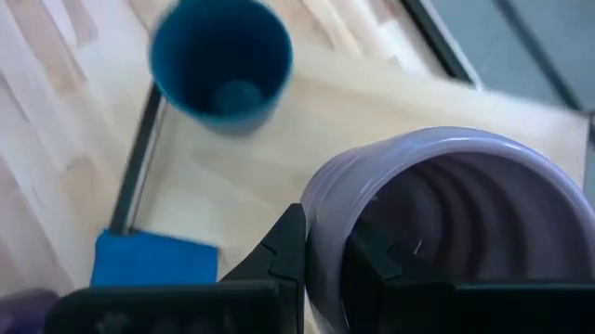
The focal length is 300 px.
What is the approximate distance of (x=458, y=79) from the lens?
445 mm

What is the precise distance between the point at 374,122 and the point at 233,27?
0.492 feet

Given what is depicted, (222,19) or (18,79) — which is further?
(18,79)

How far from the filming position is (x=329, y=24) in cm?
44.6

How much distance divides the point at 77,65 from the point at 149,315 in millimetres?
481

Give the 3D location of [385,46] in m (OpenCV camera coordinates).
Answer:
(0.133, -0.179, 0.450)

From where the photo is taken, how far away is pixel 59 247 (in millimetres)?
371

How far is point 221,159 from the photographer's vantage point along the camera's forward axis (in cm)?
26.3

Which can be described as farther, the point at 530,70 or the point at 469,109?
the point at 530,70

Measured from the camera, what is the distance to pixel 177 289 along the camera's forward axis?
35 millimetres

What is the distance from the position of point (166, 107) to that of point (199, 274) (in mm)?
216

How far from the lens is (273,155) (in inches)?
10.56

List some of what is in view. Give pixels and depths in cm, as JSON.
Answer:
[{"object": "blue cup", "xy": [223, 60], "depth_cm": 23.6}]

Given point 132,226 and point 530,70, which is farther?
point 530,70

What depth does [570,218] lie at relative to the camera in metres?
0.092

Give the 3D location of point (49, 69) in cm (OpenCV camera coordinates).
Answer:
(-32.4, -12.9, 39.6)

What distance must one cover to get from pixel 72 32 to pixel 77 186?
0.209 meters

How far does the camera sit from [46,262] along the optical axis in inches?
14.47
